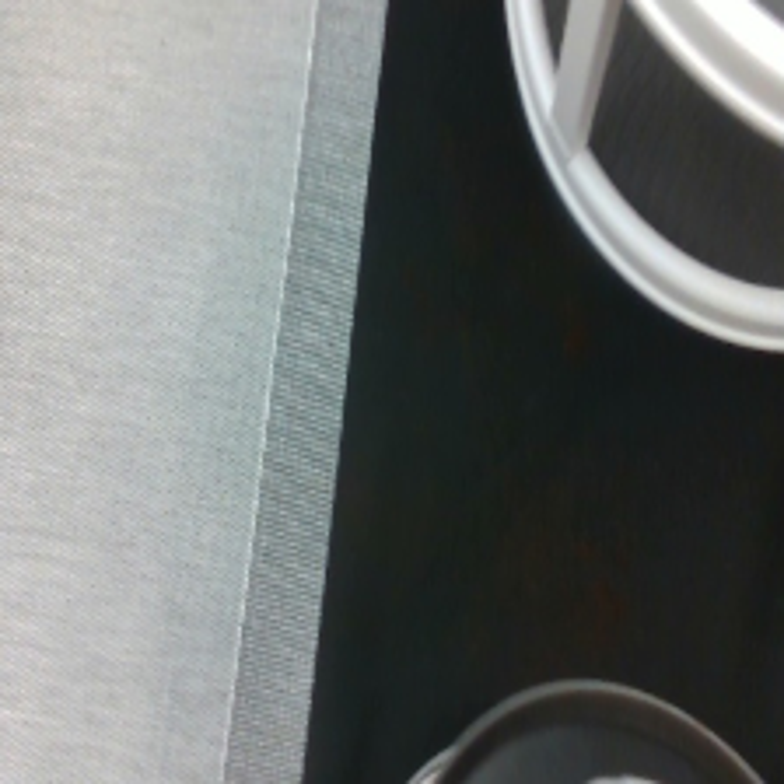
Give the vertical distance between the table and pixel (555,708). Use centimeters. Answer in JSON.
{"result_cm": 25.4}
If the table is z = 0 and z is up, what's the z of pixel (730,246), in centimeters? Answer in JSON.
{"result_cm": 1.5}
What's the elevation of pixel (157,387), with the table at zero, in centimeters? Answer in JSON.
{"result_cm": 0.0}
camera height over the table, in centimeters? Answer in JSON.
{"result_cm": 46.9}
